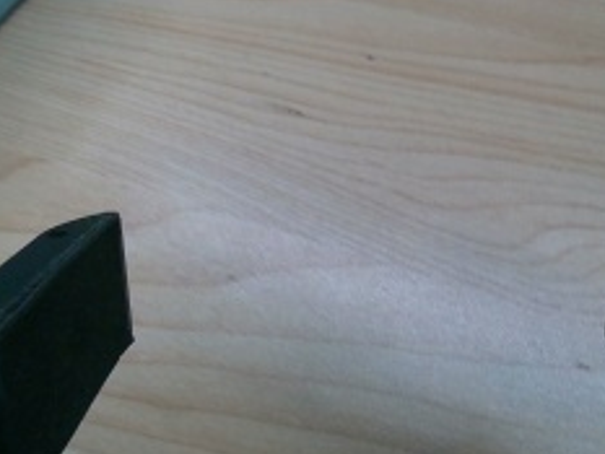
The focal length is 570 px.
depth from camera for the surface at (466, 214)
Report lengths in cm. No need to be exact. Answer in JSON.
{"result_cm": 16}
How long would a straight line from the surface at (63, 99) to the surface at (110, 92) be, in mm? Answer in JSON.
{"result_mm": 15}
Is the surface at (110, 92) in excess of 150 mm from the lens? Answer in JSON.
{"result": true}
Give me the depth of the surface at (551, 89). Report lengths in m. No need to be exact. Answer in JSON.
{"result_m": 0.18}
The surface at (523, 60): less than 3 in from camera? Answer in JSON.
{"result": false}
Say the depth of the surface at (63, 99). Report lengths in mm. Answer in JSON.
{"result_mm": 186}
